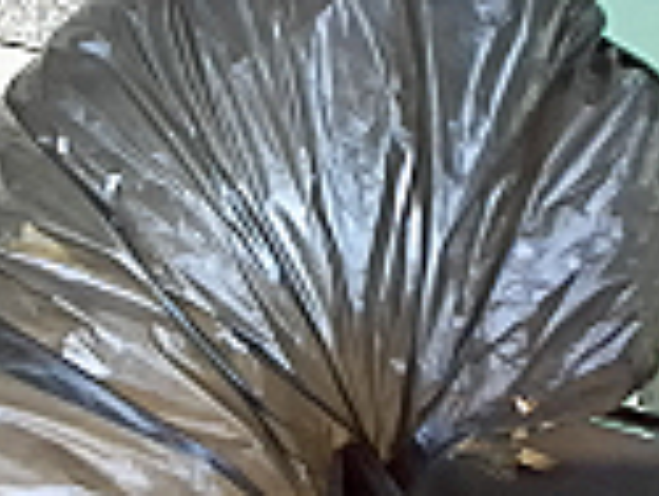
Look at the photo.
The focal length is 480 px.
is the spot at (366, 366) closer than 70 mm to the camera
Write 1 for yes and 0 for no.

0

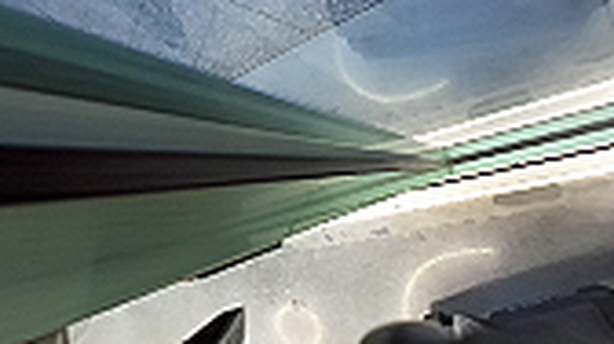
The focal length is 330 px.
is the spot at (400, 236) closer than 510 mm to the camera
Write 1 for yes and 0 for no.

0

